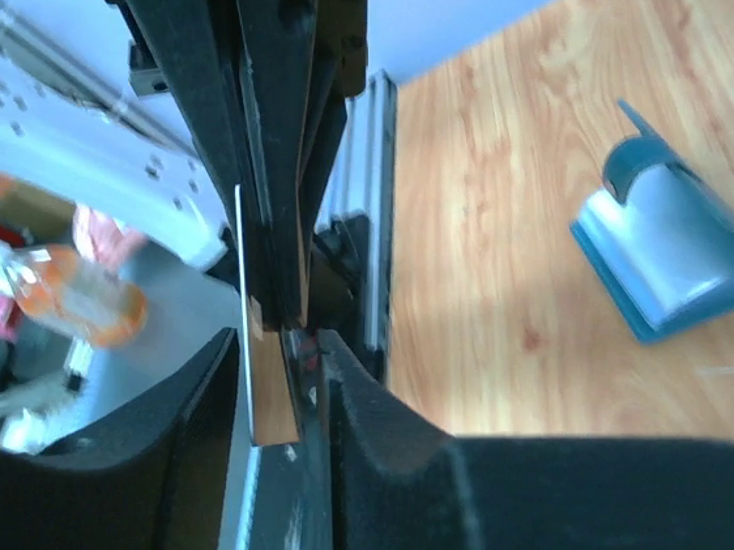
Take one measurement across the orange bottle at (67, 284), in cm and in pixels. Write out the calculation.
Physical span: about 10.1 cm
Edges: (44, 324), (83, 259)
Apparent span = sqrt((83 - 44)^2 + (324 - 259)^2) = 76 px
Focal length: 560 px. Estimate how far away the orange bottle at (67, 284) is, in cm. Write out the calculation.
Depth = focal length * physical span / apparent span = 560 * 10.1 / 76 = 74.4 cm
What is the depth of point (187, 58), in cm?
13.0
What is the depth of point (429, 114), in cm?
57.1
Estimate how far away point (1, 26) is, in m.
0.65
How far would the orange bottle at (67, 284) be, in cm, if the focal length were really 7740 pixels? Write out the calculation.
Depth = focal length * physical span / apparent span = 7740 * 10.1 / 76 = 1028.6 cm
